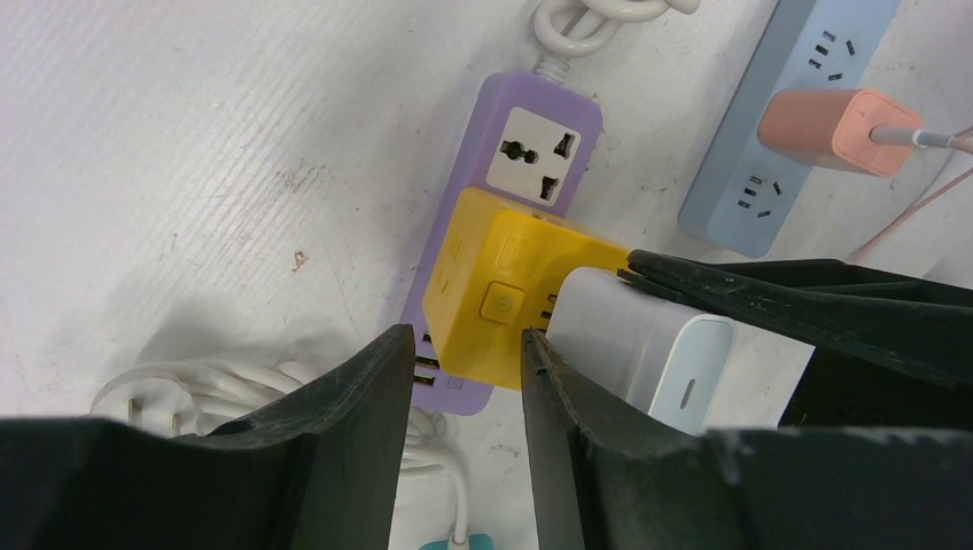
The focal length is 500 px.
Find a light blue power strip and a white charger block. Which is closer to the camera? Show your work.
Light blue power strip: pixel (822, 33), depth: about 22.6 cm
White charger block: pixel (650, 346), depth: about 11.9 cm
Compare the depths: 11.9 < 22.6
Closer: white charger block
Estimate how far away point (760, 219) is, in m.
0.252
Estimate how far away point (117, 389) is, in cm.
17.9
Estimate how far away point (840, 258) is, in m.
0.309
